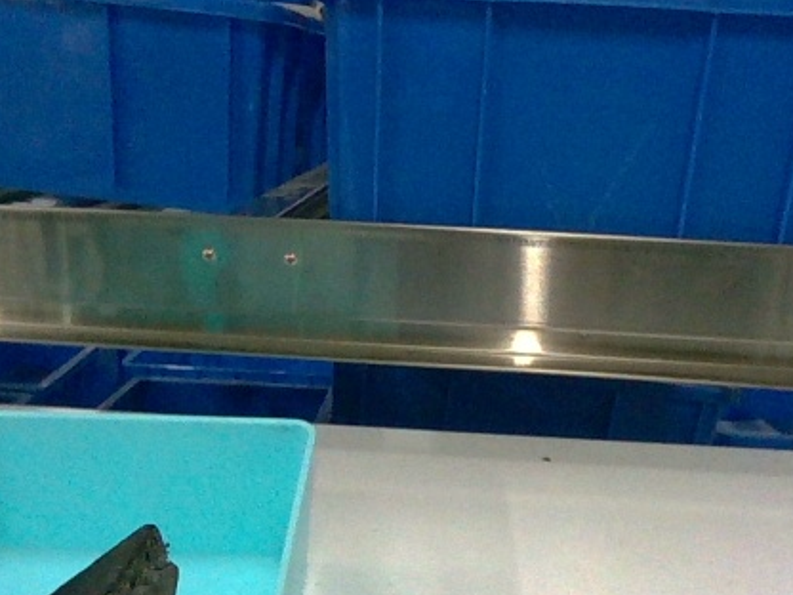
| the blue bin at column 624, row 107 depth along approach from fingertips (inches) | 16.9 |
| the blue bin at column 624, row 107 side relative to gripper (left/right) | right |
